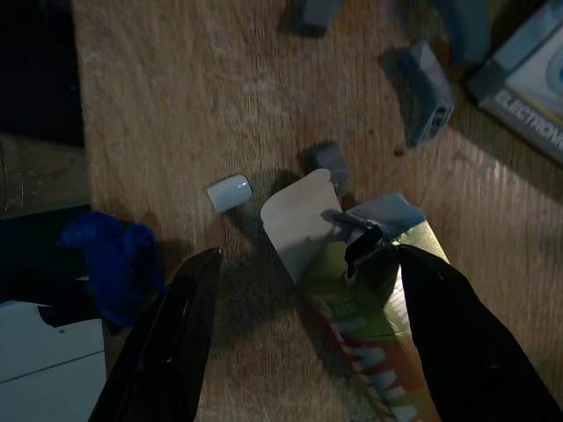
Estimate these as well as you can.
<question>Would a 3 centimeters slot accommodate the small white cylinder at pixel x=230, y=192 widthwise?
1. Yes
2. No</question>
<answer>1.</answer>
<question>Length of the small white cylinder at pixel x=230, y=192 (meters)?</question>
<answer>0.016 meters</answer>
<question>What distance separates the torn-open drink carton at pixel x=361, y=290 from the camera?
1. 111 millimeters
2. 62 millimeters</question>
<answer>1.</answer>
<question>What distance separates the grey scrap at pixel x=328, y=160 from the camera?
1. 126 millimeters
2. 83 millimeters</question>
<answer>1.</answer>
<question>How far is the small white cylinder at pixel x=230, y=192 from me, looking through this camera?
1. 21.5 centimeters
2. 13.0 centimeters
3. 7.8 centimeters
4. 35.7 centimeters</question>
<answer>2.</answer>
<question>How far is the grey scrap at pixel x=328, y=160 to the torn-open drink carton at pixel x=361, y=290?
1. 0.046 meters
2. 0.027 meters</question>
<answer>1.</answer>
